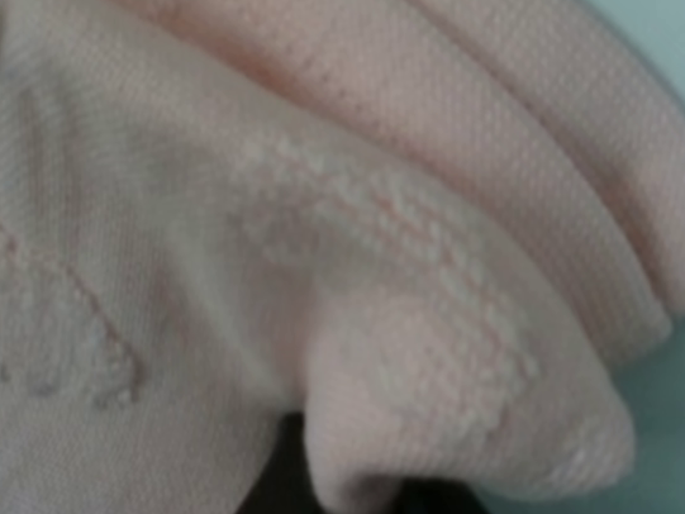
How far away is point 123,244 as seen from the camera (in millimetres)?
100

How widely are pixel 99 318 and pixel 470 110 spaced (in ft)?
0.184

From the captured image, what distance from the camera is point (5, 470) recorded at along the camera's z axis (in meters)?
0.113

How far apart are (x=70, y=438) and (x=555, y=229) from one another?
0.073 meters

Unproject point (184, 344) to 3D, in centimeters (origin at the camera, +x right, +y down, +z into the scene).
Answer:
(-2.1, 1.2, 10.4)

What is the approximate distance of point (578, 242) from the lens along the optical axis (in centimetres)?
8.7

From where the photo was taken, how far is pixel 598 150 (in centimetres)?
8.7

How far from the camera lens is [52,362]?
0.351 ft

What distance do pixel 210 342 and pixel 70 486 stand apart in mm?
32

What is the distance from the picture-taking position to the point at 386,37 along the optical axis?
3.36 inches

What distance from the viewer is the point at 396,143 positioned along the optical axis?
0.286 ft

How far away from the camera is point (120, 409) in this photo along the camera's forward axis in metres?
0.107

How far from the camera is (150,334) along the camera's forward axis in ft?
0.342

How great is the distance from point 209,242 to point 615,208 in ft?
0.155

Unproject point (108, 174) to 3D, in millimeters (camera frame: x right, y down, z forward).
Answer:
(-29, -10, 95)

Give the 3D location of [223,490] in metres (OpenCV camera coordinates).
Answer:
(-0.016, 0.032, 0.108)

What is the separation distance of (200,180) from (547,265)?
1.59 inches
